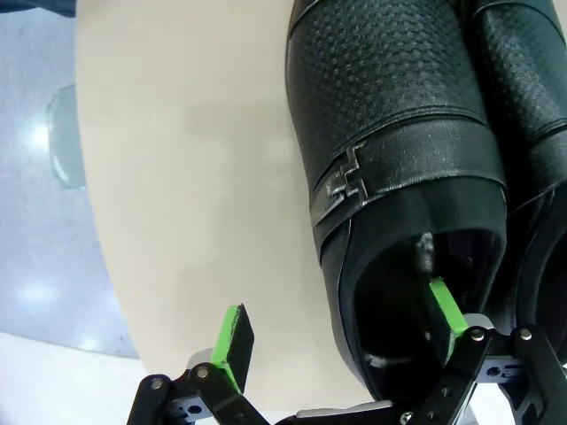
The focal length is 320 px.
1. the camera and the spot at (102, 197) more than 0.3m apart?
no
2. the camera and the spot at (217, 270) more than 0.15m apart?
yes
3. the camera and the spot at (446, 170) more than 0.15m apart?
no
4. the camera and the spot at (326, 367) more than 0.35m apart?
no
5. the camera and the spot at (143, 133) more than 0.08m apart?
yes
